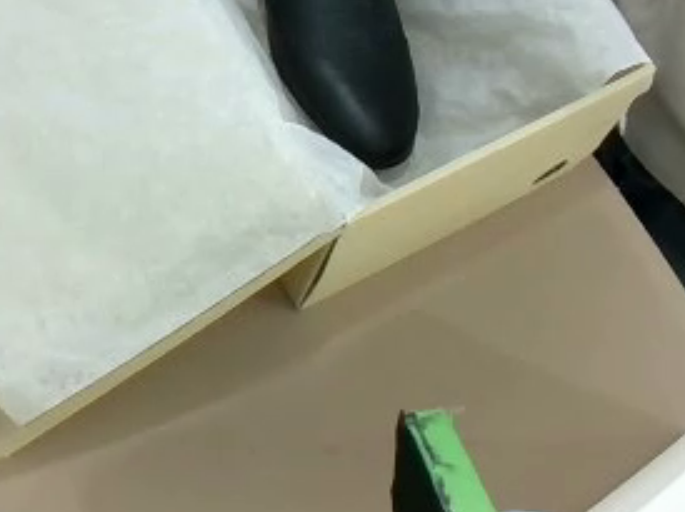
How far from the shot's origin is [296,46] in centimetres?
52.1

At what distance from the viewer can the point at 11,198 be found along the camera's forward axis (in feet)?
1.466

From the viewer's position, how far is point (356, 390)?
0.493 m

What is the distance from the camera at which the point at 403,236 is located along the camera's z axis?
0.473m

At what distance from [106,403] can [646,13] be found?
1.682ft

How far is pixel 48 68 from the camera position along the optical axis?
44.4cm

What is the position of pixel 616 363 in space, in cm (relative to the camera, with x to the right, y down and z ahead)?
(16.7, 6.5, 53.3)

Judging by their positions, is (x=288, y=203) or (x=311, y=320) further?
(x=311, y=320)

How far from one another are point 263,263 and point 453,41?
231 mm

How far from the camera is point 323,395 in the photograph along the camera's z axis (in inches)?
19.22

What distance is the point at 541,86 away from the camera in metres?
0.509

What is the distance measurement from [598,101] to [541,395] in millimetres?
170

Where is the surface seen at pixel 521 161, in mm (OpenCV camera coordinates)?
(95, -49, 470)

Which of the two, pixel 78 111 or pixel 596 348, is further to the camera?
pixel 596 348

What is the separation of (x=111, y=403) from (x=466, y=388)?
19.6 cm

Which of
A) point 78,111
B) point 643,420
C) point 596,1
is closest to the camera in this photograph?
point 78,111

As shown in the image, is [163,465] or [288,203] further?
[163,465]

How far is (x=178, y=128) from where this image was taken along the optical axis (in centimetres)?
41.9

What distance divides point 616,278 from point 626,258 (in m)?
0.017

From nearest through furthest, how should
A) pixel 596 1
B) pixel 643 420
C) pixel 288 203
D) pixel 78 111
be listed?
pixel 288 203
pixel 78 111
pixel 596 1
pixel 643 420

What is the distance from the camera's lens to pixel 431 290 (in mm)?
526

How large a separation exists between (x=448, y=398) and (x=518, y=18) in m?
0.216

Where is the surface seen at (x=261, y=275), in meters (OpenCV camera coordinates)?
(-0.035, 0.009, 0.397)
